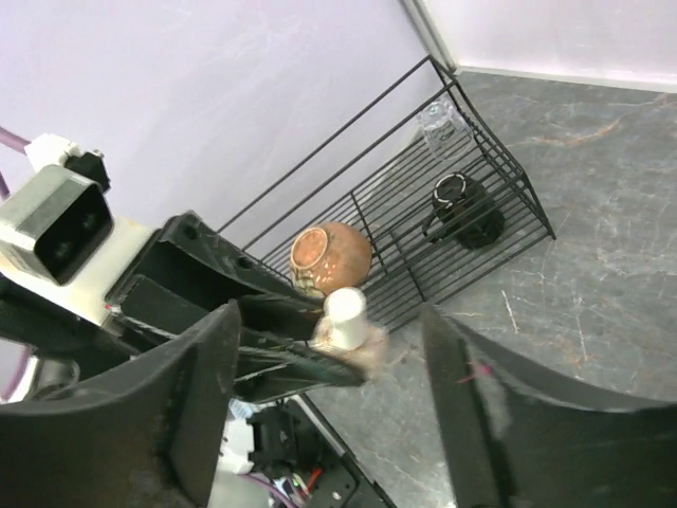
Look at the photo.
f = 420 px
Do you see a brown pot anywhere?

Yes.

